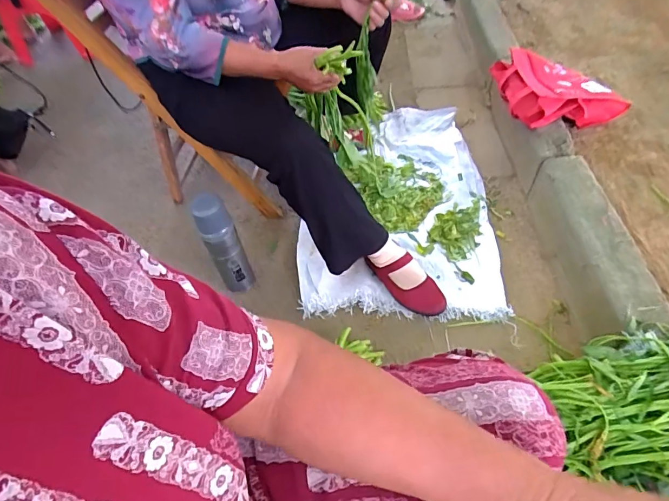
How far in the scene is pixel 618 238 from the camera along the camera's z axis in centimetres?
87.7

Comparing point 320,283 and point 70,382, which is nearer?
point 70,382

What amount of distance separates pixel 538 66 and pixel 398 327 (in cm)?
85.4

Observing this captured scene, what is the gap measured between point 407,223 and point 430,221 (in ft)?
0.194

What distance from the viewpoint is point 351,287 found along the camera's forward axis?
98.5 cm

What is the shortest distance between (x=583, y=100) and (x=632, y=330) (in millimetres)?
626

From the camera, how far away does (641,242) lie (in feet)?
3.033

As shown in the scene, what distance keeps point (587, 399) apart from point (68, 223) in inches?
30.65

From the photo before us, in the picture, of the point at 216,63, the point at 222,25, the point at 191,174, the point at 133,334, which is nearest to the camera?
the point at 133,334

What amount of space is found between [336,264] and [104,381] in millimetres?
735

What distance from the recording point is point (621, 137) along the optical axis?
1.157 m

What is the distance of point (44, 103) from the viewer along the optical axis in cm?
137.3

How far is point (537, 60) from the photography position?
1196 mm

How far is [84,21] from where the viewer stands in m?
0.765

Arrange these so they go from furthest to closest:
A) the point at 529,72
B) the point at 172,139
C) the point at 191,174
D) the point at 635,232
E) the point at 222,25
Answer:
the point at 191,174 > the point at 529,72 > the point at 172,139 > the point at 635,232 > the point at 222,25

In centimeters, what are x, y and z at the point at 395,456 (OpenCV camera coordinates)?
(4.2, 14.4, 29.5)

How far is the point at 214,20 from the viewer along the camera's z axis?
0.787 m

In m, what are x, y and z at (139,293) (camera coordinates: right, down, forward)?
(-0.107, 0.023, 0.220)

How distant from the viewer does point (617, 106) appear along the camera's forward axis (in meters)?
1.128

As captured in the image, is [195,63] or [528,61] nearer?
[195,63]

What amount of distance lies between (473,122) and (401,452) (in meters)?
1.352

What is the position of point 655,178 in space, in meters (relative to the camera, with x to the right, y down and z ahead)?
(0.791, -0.179, 1.054)
